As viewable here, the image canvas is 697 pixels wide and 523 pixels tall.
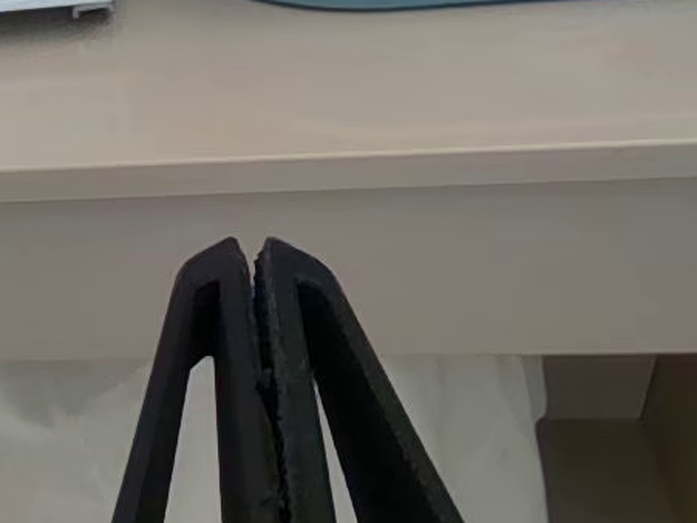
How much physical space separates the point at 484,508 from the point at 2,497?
30.6 cm

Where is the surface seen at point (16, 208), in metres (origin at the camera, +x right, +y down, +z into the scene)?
(-0.126, -0.021, 0.368)

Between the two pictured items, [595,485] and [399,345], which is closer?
[399,345]

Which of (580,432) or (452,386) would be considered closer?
(452,386)

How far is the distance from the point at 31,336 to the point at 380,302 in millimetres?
148

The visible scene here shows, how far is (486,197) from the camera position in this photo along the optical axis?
38.1 centimetres

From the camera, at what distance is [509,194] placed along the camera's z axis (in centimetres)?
38.2

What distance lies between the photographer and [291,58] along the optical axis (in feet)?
1.400

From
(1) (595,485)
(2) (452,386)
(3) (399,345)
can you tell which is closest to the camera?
(3) (399,345)

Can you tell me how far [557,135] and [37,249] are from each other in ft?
0.647

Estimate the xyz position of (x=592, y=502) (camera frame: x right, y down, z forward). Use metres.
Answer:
(0.197, 0.199, 0.863)

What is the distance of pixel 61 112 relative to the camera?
0.391 metres

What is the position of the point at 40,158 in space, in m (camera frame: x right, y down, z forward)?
(-0.114, -0.039, 0.362)

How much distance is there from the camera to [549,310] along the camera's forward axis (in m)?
0.421

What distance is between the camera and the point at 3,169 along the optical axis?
0.357m

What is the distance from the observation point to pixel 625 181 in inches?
15.07

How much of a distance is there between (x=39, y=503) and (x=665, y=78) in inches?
16.97

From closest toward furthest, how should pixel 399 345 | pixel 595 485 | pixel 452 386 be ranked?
1. pixel 399 345
2. pixel 452 386
3. pixel 595 485

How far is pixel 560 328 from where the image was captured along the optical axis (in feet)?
1.404

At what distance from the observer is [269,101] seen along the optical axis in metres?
0.396

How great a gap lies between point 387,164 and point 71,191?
11.5cm

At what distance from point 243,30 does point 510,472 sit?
349 millimetres
